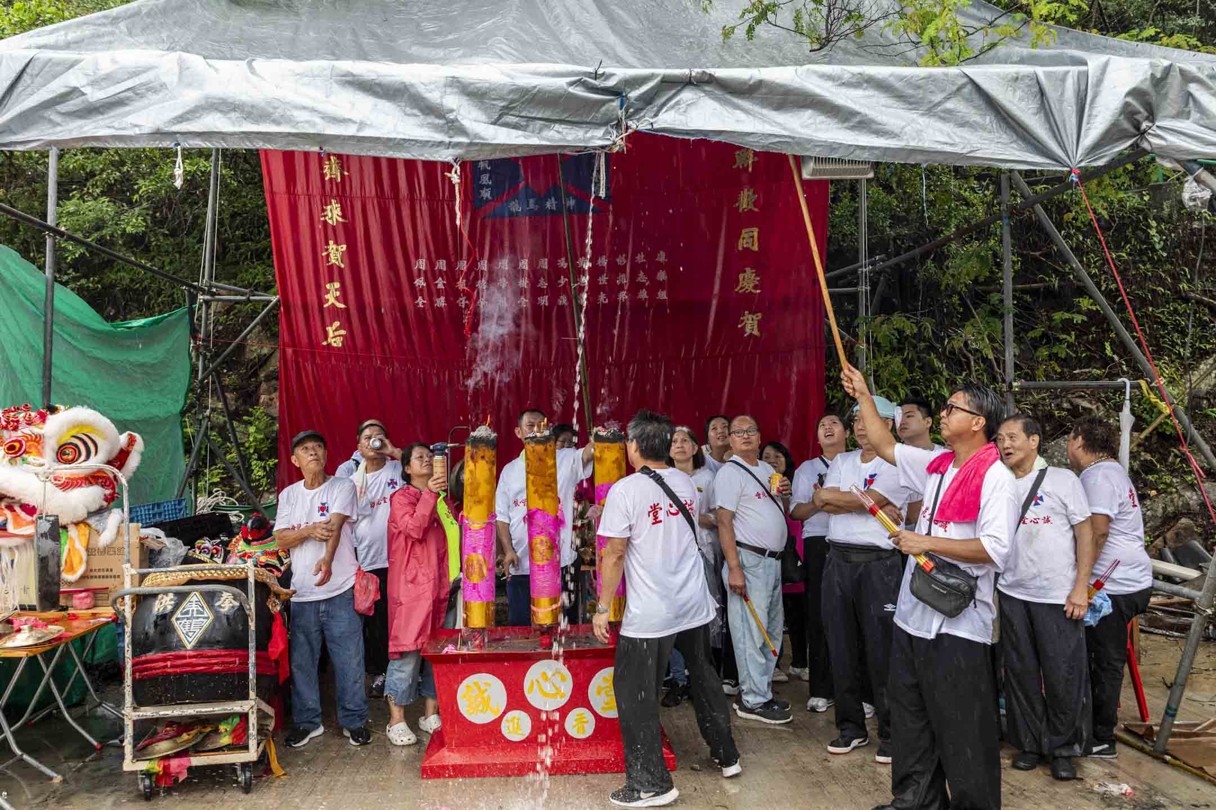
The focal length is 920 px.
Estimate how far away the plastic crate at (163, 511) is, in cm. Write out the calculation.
Edges: (130, 518), (188, 509)
Actual span ≈ 41.6 cm
Apparent span = √((188 - 130)² + (518 - 509)²) = 59 px
Depth = focal length × actual span / apparent span = 920 × 41.6 / 59 = 648.7 cm
